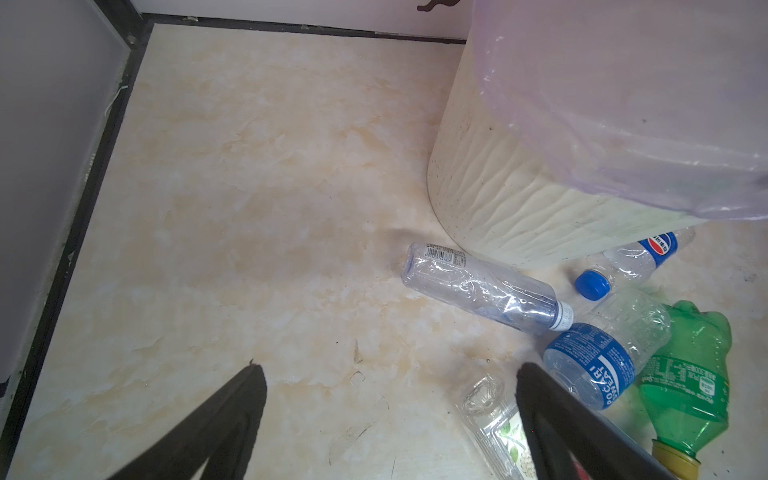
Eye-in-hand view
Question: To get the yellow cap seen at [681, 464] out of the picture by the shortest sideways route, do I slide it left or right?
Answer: right

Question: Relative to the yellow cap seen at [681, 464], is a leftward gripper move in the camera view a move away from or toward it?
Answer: away from

